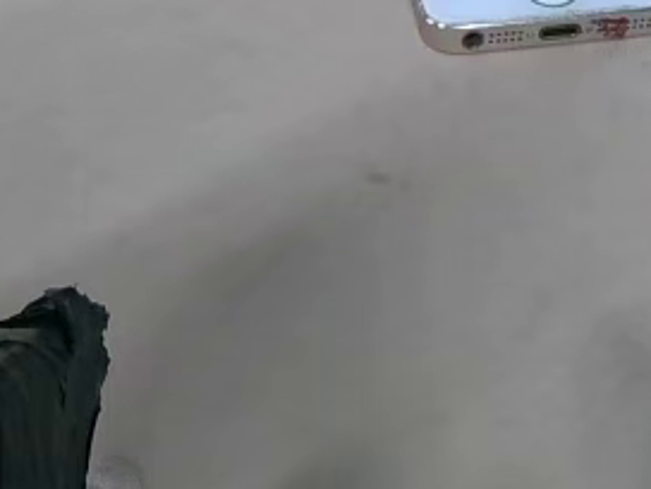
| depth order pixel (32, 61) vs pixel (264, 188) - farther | Pixel (32, 61) |
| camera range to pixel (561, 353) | 143 mm |
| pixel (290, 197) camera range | 173 mm |
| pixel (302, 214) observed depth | 170 mm |
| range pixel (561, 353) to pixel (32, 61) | 133 mm |
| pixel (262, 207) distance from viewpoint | 171 mm |
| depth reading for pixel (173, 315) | 155 mm |
